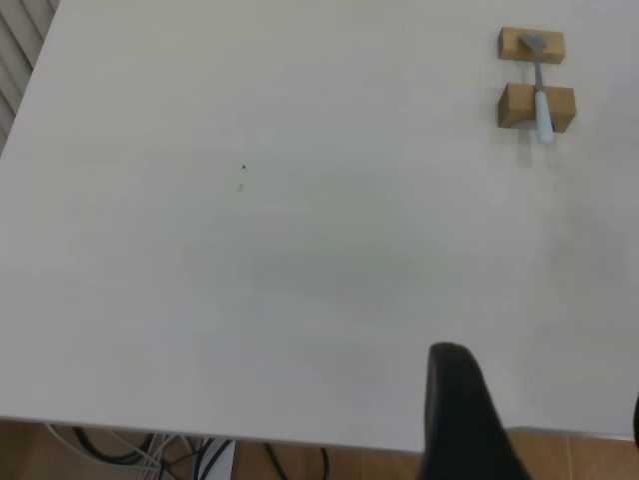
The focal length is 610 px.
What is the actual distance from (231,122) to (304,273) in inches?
6.94

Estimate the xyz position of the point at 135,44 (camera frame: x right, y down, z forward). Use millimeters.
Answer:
(-196, -208, 633)

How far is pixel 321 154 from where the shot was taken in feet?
1.887

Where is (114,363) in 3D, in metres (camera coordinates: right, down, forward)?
(-0.163, 0.090, 0.475)

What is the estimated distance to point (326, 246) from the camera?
529 millimetres

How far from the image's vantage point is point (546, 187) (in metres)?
0.564

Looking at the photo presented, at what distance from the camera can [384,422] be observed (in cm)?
46.0

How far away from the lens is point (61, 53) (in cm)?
62.5

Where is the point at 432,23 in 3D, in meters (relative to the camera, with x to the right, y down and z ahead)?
(0.114, -0.240, 0.660)

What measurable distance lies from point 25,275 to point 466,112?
427mm

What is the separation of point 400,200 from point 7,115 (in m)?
0.405

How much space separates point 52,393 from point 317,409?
0.199m

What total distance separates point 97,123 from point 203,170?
0.116 m

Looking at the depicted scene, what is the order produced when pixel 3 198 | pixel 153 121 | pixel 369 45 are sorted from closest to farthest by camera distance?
pixel 3 198
pixel 153 121
pixel 369 45

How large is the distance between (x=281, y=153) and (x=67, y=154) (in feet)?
0.641

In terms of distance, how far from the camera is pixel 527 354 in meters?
0.487

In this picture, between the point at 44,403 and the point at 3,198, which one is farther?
the point at 3,198

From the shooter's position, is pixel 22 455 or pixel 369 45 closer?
pixel 369 45

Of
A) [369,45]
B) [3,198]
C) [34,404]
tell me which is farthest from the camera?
[369,45]

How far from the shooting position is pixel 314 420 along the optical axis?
0.459 m

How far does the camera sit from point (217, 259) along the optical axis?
0.520 metres

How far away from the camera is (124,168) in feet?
1.843

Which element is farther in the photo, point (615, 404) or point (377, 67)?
point (377, 67)
